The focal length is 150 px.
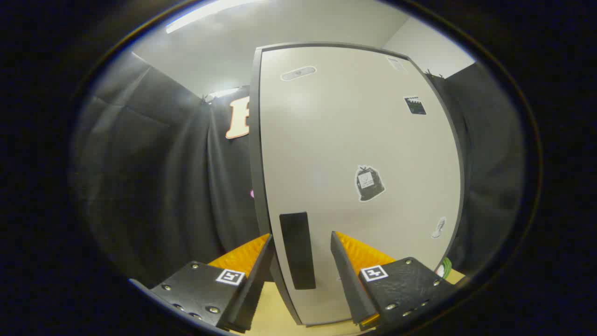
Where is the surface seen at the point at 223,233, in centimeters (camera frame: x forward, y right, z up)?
(66.1, -41.1, -35.3)

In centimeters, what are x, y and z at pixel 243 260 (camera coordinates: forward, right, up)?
(8.4, -4.1, -6.9)

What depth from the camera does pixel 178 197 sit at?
0.529 m

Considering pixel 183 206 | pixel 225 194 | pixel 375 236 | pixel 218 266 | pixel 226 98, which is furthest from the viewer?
pixel 226 98

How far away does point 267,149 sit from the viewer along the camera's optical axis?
182mm

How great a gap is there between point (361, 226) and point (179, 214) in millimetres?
731

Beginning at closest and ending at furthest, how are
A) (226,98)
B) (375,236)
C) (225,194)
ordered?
(375,236), (225,194), (226,98)

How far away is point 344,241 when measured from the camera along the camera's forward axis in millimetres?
115

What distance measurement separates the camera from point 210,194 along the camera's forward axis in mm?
689

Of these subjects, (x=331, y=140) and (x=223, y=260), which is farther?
(x=331, y=140)

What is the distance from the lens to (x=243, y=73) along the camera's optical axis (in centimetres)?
95.1

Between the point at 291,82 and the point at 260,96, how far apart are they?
2.07 inches

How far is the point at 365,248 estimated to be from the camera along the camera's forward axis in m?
0.096

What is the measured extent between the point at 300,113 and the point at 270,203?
0.134 m

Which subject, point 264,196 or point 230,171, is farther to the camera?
point 230,171

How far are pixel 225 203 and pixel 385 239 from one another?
0.720 m

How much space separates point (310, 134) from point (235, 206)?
64.7 centimetres

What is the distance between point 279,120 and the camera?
0.605 ft

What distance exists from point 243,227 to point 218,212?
6.13 inches

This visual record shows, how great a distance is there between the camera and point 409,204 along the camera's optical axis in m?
0.162

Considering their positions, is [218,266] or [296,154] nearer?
[218,266]

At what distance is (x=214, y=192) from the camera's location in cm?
69.1

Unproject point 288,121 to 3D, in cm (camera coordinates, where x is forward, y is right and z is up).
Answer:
(18.3, -1.8, 7.6)
